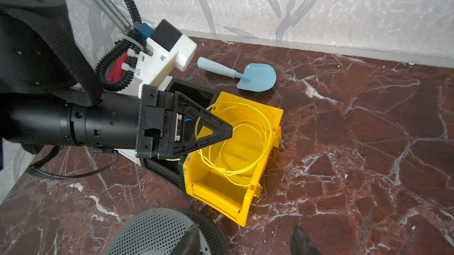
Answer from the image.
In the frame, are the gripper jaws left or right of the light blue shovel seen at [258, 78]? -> Left
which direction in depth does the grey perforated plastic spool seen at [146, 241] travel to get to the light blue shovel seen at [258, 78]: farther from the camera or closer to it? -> Farther
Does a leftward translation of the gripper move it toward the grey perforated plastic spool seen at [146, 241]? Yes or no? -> Yes
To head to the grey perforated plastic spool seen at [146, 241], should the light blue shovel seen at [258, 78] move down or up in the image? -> Down
